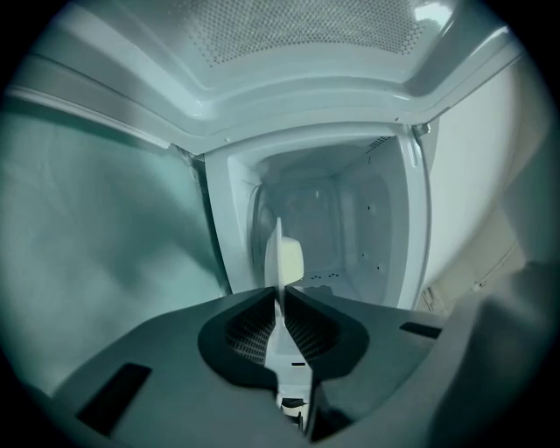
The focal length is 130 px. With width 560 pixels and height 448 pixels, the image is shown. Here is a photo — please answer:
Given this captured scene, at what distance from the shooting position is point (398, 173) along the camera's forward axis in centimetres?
10.8

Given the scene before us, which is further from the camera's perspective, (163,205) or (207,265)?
(207,265)

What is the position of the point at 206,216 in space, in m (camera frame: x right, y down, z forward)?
(-0.089, -0.009, 0.147)

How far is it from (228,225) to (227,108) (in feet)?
0.353

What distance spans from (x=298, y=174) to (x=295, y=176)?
1.1cm

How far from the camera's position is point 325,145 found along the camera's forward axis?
0.128 meters

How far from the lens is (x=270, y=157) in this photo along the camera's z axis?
15.2cm

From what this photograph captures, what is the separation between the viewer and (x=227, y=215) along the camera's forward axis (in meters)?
0.137

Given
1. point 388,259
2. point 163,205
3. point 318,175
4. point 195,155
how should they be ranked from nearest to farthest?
1. point 163,205
2. point 195,155
3. point 388,259
4. point 318,175

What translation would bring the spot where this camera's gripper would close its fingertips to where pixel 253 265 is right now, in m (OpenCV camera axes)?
(-0.040, -0.004, 0.041)

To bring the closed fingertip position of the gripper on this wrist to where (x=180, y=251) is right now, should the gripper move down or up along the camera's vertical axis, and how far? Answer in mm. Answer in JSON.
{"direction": "up", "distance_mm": 28}

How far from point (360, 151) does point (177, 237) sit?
0.238 meters

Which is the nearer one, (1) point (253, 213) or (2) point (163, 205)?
(2) point (163, 205)

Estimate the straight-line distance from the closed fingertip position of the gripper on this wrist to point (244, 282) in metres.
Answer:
0.066

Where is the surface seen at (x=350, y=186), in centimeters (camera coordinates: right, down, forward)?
(15.9, -8.5, 27.4)

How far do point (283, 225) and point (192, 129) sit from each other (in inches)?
12.78

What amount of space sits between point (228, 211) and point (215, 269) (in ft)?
0.239

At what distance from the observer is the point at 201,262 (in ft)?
0.420

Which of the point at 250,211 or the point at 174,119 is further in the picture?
the point at 250,211

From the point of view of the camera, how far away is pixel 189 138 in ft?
0.283

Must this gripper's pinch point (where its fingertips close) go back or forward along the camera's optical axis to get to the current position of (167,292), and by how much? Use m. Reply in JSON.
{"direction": "back", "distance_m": 0.028}

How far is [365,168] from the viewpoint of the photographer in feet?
0.592

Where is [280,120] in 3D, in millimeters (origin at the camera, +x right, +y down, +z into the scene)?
(0, -83, 89)

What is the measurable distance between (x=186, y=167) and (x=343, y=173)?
309 millimetres

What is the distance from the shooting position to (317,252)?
1.268 ft

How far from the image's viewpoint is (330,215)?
366 millimetres

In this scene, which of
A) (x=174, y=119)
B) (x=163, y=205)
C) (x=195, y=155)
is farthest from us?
(x=195, y=155)
